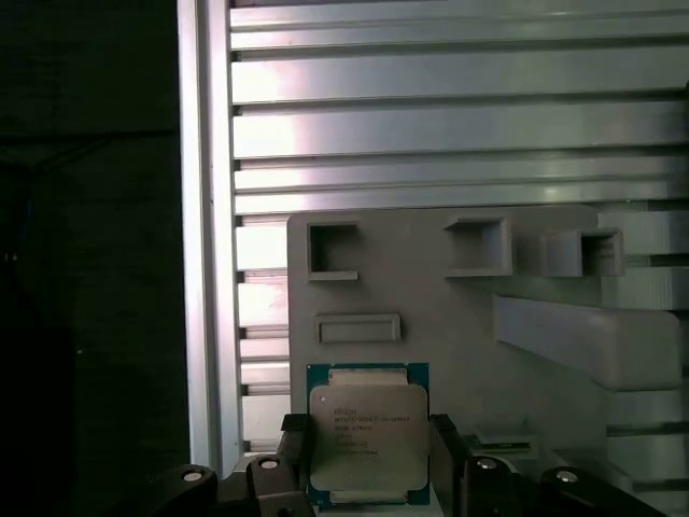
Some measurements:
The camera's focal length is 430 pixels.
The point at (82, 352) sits 1129 mm from the camera.
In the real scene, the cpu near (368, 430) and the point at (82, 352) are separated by 1218 mm, point to point.
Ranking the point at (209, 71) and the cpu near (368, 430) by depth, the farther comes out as the point at (209, 71).
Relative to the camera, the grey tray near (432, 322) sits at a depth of 295 mm.
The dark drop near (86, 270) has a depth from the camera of 1141 mm.
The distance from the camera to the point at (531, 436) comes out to 270 mm.
